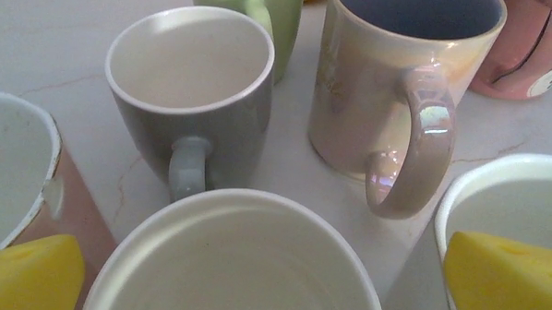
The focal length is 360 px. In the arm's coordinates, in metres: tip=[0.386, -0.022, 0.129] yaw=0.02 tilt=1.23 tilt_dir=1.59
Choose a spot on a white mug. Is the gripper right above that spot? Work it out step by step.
White mug: pixel (239, 267)
Going straight down, the gripper lands: below the image
Offset right in the image ~ -0.009 m
Offset up in the image ~ 0.018 m
Image right, in the arm's axes = (cos(yaw), sin(yaw)) = (cos(0.02), sin(0.02)) = (1.000, 0.020)
Image up, in the arm's axes = (-sin(yaw), cos(yaw)) = (-0.020, 1.000)
Move = offset right * image right + offset up * image up = -0.009 * (1.000, 0.020) + 0.018 * (-0.020, 1.000) = (-0.009, 0.018) m
New position = tip + move = (0.386, -0.022) + (-0.009, 0.018) = (0.377, -0.004) m
Length of the move = sqrt((-0.009)**2 + 0.018**2) = 0.02012 m
Lined up (within 0.02 m)? 0.02012 >= 0.02, so no
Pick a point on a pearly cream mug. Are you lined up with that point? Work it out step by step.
Pearly cream mug: pixel (404, 63)
Going straight down, the gripper lands: below the image
Offset right in the image ~ 0.065 m
Offset up in the image ~ 0.092 m
Image right, in the arm's axes = (cos(yaw), sin(yaw)) = (cos(0.02), sin(0.02)) = (1.000, 0.020)
Image up, in the arm's axes = (-sin(yaw), cos(yaw)) = (-0.020, 1.000)
Move = offset right * image right + offset up * image up = 0.065 * (1.000, 0.020) + 0.092 * (-0.020, 1.000) = (0.063, 0.093) m
New position = tip + move = (0.386, -0.022) + (0.063, 0.093) = (0.449, 0.071) m
Length of the move = sqrt(0.063**2 + 0.093**2) = 0.112 m
Lined up (within 0.02 m)? 0.112 >= 0.02, so no
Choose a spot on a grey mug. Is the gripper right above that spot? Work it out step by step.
Grey mug: pixel (193, 94)
Going straight down, the gripper lands: below the image
Offset right in the image ~ -0.040 m
Offset up in the image ~ 0.121 m
Image right, in the arm's axes = (cos(yaw), sin(yaw)) = (cos(0.02), sin(0.02)) = (1.000, 0.020)
Image up, in the arm's axes = (-sin(yaw), cos(yaw)) = (-0.020, 1.000)
Move = offset right * image right + offset up * image up = -0.040 * (1.000, 0.020) + 0.121 * (-0.020, 1.000) = (-0.042, 0.120) m
New position = tip + move = (0.386, -0.022) + (-0.042, 0.120) = (0.344, 0.098) m
Length of the move = sqrt((-0.042)**2 + 0.120**2) = 0.127 m
Lined up (within 0.02 m)? 0.127 >= 0.02, so no
